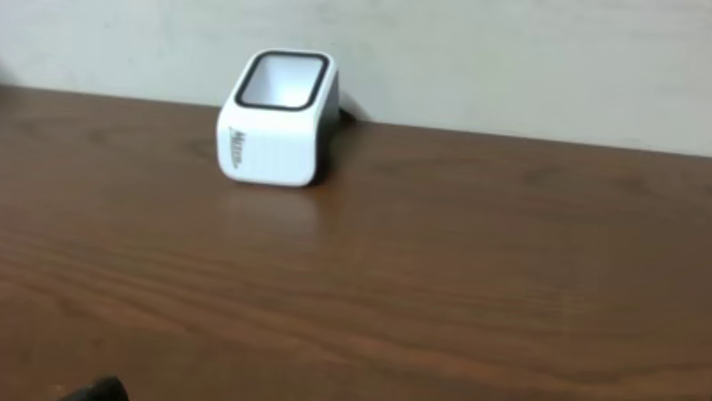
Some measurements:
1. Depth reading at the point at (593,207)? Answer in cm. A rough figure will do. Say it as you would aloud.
Forty-six centimetres
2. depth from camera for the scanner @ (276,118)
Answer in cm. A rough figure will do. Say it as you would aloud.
Forty-nine centimetres
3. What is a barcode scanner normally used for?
Reading barcodes or QR codes
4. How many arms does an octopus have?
Eight
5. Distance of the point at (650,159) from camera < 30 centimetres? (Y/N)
N
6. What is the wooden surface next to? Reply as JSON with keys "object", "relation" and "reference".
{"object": "wooden surface", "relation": "next to", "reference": "wall"}
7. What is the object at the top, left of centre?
It is a white, box-shaped device with a dark-framed window, which looks like a desktop scanner.
